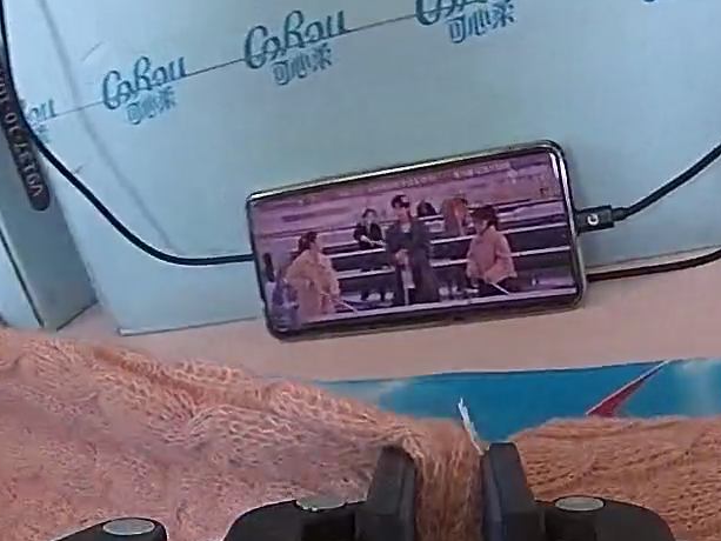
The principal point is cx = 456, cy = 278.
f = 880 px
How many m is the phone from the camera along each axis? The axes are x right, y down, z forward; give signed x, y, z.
(0.007, -0.008, 0.400)
